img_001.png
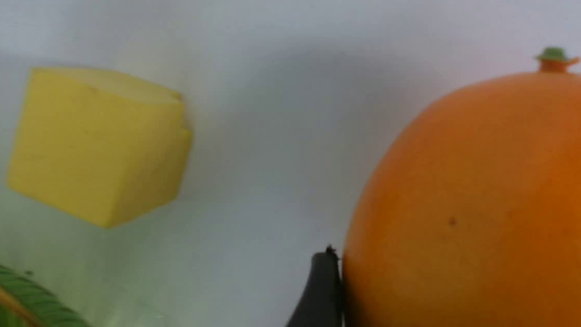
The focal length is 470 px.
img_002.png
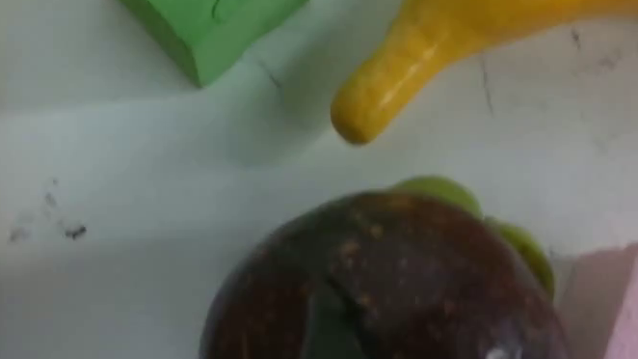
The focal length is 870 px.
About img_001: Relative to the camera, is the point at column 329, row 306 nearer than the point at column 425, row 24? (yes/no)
Yes

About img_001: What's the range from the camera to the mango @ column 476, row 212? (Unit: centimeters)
It's about 7.7 cm away.

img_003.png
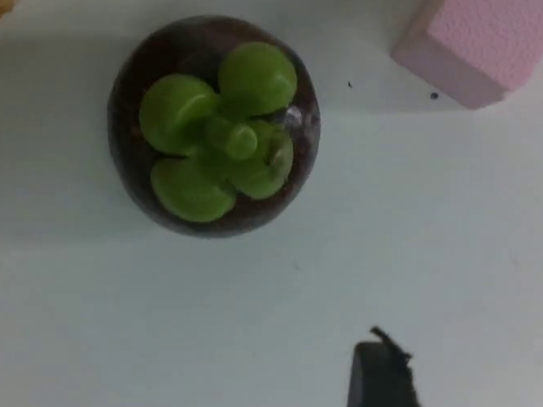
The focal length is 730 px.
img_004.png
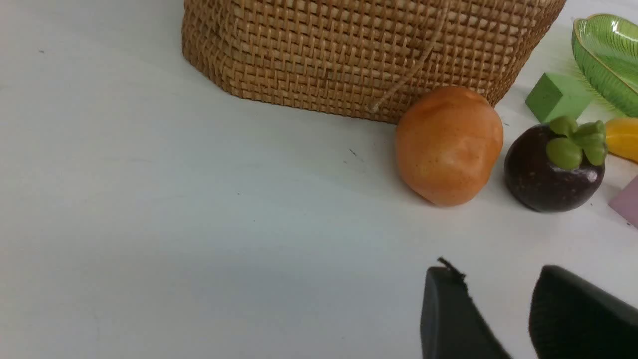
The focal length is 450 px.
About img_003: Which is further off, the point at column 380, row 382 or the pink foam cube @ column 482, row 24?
I'd go with the pink foam cube @ column 482, row 24.

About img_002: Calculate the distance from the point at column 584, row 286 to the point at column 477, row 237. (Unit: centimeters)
5.6 cm

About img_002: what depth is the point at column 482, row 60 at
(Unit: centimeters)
It's about 21.1 cm away.

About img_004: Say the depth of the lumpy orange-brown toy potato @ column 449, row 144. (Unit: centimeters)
Roughly 26.5 cm from the viewpoint.

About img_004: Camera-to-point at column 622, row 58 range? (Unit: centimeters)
The camera is 57.0 cm from the point at column 622, row 58.

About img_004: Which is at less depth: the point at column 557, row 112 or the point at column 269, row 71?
Closer: the point at column 269, row 71

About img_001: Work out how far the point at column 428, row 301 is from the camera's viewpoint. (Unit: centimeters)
7.9 cm.

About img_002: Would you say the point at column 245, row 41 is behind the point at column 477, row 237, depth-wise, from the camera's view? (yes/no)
Yes

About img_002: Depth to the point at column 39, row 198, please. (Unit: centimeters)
19.0 cm from the camera.

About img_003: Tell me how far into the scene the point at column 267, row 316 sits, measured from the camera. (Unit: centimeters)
Roughly 24.4 cm.

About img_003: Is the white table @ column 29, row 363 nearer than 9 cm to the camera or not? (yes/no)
No

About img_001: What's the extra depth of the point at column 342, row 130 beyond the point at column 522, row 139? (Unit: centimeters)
My estimate is 7.0 cm.

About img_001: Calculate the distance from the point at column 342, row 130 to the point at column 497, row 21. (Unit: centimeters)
Around 5.3 cm.

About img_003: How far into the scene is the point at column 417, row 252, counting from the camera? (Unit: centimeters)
Maybe 25.7 cm.

